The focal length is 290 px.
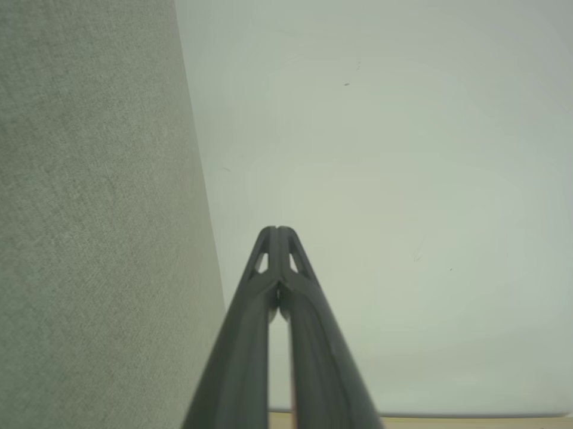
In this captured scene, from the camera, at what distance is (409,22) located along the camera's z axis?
44.0cm

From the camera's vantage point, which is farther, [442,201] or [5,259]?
[442,201]

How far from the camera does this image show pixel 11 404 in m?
0.123

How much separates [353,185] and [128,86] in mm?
414

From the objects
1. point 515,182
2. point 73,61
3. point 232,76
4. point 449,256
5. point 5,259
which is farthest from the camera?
point 449,256

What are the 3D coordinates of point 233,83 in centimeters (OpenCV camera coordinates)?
(-8.7, -21.8, 48.1)

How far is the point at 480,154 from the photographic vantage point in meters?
0.522

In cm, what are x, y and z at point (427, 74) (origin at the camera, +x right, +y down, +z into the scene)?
(21.9, -21.9, 46.8)

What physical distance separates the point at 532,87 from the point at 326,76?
330 millimetres

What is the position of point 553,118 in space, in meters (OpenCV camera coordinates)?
(0.444, -0.159, 0.495)

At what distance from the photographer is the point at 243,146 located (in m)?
0.526

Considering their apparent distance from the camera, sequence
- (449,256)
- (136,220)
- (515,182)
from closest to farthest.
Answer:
(136,220) → (515,182) → (449,256)

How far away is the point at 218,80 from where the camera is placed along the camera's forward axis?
48.1 cm

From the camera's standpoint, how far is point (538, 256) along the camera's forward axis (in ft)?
1.998

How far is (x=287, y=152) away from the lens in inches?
20.84

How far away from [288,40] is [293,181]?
0.753ft

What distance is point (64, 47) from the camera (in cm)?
15.3

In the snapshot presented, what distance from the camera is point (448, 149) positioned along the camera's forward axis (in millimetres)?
519

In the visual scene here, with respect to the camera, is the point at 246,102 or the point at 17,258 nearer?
the point at 17,258

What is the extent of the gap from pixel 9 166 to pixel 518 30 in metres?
0.621

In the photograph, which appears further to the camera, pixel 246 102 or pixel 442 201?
pixel 442 201

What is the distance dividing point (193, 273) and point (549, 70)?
0.626m

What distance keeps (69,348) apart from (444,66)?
57.4 centimetres
